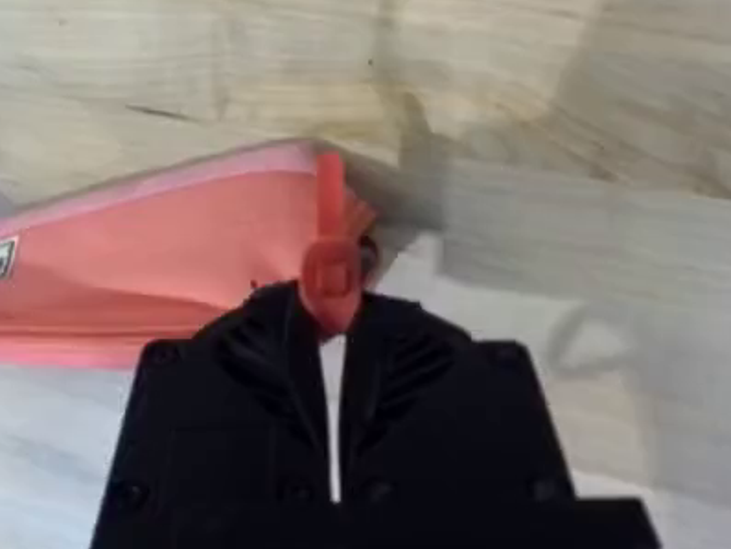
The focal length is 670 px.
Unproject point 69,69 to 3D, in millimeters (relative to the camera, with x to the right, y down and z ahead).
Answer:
(-136, -94, 299)

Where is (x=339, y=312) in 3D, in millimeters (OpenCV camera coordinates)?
(-7, 10, 186)

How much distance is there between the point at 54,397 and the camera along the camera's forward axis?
40.0cm

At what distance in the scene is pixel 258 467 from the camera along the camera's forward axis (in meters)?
0.14

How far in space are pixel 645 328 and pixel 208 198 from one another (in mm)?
185

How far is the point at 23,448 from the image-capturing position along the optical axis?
0.43 m

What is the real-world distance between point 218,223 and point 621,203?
156 millimetres

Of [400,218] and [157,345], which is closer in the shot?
[157,345]

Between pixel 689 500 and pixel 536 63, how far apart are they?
204 millimetres

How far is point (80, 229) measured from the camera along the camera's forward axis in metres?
0.29

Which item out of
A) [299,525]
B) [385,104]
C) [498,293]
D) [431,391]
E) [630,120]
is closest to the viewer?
[299,525]

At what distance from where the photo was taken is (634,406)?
0.29 metres

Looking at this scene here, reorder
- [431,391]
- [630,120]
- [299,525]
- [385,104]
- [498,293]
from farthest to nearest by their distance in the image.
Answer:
[498,293] > [385,104] > [630,120] > [431,391] > [299,525]

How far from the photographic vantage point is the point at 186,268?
0.26 meters

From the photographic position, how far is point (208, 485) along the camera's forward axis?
13.2 centimetres

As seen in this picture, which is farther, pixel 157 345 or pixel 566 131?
pixel 566 131

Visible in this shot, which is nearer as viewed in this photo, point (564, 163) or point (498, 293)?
point (564, 163)

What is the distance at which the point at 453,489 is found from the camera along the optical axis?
0.13m

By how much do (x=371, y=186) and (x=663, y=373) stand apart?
14.3 cm

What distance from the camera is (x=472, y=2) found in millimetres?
242

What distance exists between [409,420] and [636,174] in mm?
156

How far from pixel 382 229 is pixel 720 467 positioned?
0.18m

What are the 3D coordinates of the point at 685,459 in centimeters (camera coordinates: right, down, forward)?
(13.7, 8.0, 29.9)
